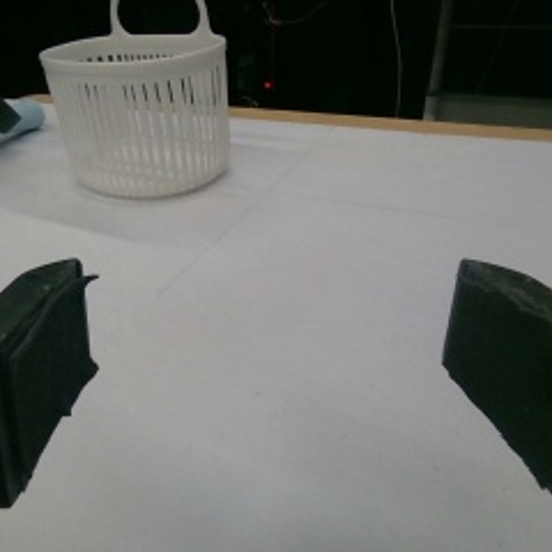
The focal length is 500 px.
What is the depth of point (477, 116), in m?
1.565
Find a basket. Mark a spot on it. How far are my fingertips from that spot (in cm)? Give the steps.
Where the fingertips would meet: pixel (266, 314), depth ≈ 11.2 cm
Basket: pixel (136, 86), depth ≈ 30.4 cm
Ahead = object depth − fingertip depth = 30.4 − 11.2 = 19.2 cm
Right of the fingertips ≈ -6.3 cm
Down from the fingertips ≈ -12.5 cm
Straight-line distance = √(ahead² + right² + down²) = √(19.2² + (-6.3)² + (-12.5)²) = 23.8 cm
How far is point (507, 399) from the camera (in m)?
0.085
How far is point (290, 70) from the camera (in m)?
1.844
